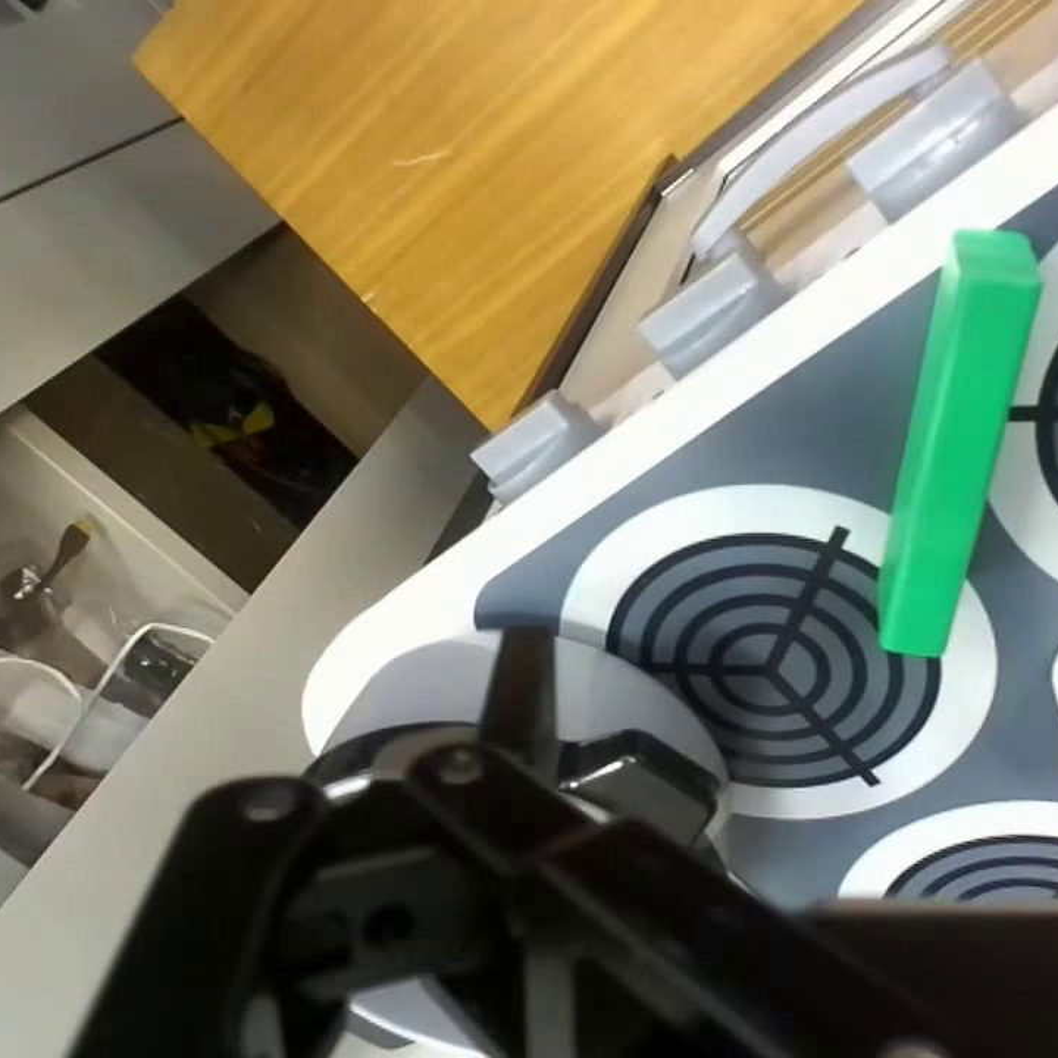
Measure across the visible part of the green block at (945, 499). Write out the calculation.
True size ≈ 9.3 cm
Opposite edges: (913, 655), (1000, 233)
Apparent size = √((1000 − 913)² + (655 − 233)²) = 431 px
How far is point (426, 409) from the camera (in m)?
1.005
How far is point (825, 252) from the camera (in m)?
0.289
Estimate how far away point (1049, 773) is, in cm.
29.8
